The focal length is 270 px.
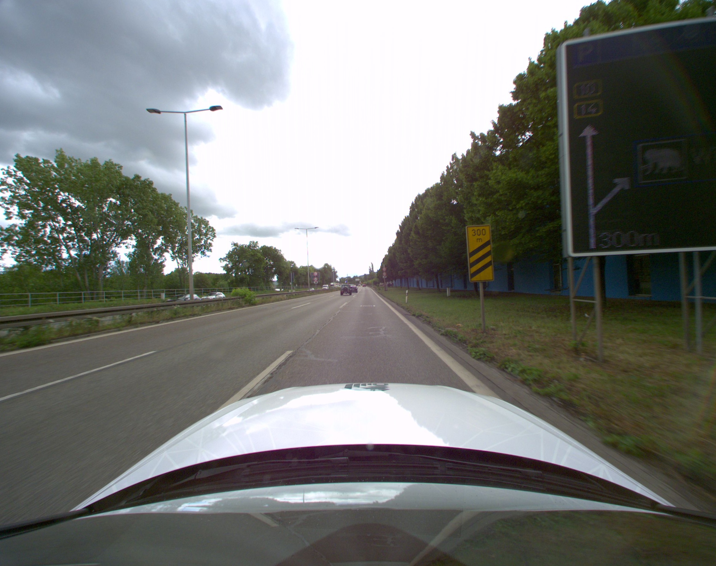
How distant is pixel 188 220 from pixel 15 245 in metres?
31.6

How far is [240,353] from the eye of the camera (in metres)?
6.16

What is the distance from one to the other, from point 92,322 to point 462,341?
1222 centimetres

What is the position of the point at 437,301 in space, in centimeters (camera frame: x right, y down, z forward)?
(563, 148, 2031)

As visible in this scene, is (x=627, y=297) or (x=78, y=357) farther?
(x=627, y=297)

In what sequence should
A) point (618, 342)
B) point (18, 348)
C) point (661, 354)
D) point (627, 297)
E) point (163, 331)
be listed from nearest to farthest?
point (661, 354) < point (618, 342) < point (18, 348) < point (163, 331) < point (627, 297)

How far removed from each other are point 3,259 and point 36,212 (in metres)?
6.90

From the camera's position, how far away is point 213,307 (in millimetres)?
16380

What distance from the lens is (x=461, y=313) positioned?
12.2 metres

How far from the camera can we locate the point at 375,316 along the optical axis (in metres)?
13.1

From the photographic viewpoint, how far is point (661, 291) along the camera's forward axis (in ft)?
45.1

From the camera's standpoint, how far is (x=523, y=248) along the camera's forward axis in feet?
31.6

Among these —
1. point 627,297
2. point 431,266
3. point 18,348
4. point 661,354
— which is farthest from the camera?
point 431,266

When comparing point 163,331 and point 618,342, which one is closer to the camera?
point 618,342

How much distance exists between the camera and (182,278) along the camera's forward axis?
53.1 meters

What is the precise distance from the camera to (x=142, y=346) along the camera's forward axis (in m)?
6.88

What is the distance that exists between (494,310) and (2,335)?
1652 centimetres

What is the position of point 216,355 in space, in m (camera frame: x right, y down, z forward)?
(-3.24, 1.62, 5.95)

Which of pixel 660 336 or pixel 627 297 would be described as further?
pixel 627 297

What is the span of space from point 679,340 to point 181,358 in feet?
33.3

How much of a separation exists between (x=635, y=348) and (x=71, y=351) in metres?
12.4

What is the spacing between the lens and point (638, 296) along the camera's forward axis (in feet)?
49.0

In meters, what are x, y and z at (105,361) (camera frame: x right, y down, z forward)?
(-5.29, 1.61, 5.50)
